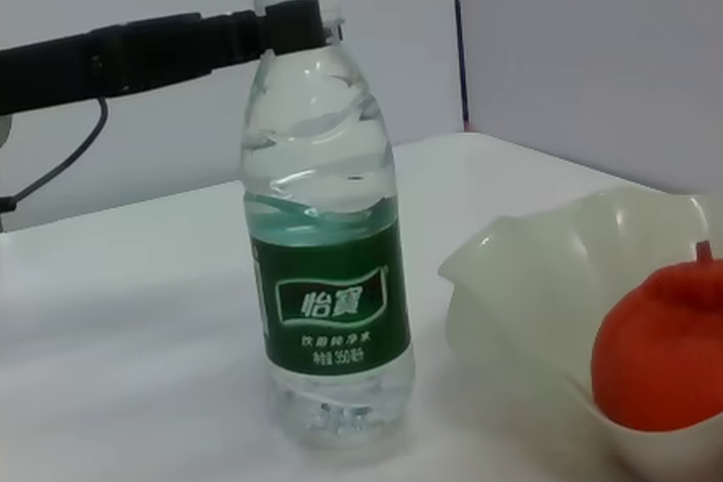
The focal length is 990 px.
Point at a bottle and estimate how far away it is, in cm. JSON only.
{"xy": [318, 176], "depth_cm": 37.9}
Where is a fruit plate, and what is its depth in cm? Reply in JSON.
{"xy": [540, 277], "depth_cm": 46.1}
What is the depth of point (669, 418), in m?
0.333
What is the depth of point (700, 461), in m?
0.321
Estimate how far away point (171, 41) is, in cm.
36.2
